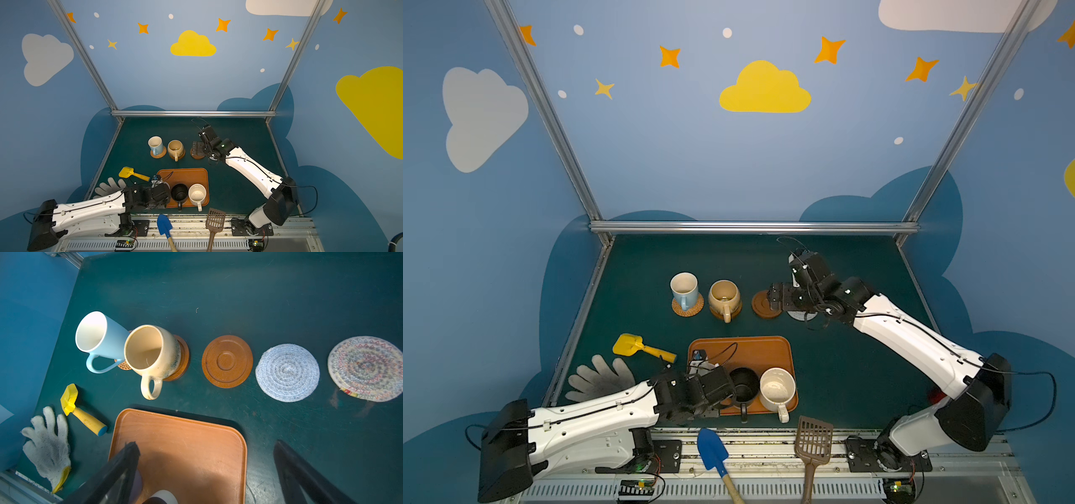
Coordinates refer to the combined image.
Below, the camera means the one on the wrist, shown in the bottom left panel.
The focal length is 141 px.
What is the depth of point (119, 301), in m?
0.44
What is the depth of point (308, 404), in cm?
25.8
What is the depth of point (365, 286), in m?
0.27
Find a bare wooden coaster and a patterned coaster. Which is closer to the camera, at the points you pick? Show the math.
Bare wooden coaster: at (226, 361), depth ≈ 30.7 cm
Patterned coaster: at (366, 368), depth ≈ 24.1 cm
Compare the depths: 24.1 < 30.7
Closer to the camera: patterned coaster
